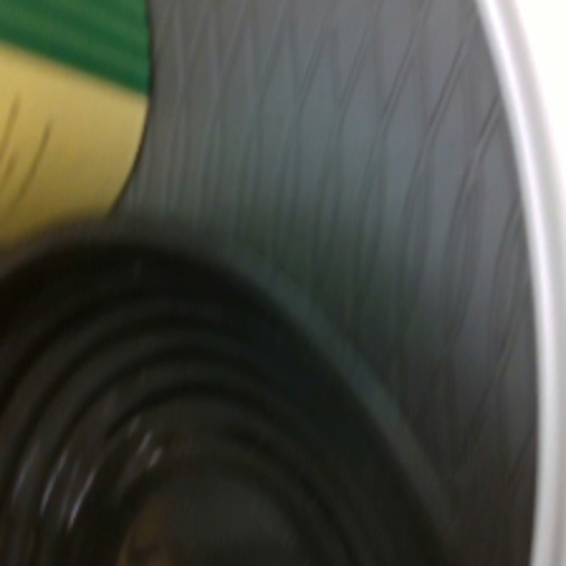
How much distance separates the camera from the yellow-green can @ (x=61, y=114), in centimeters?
About 13.0 cm.
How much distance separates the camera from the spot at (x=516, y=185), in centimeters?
About 12.3 cm.
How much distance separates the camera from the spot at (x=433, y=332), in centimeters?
About 12.9 cm.
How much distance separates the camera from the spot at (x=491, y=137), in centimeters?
About 12.4 cm.
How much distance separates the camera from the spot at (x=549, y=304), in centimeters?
About 12.1 cm.
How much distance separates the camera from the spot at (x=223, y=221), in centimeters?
About 14.6 cm.
